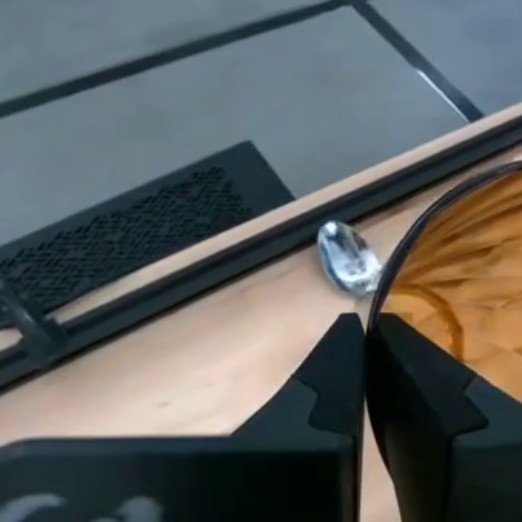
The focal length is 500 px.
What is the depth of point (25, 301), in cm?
33.5
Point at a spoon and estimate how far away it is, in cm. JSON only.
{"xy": [348, 256], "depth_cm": 38.2}
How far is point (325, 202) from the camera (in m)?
0.416
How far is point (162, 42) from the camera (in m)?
1.981
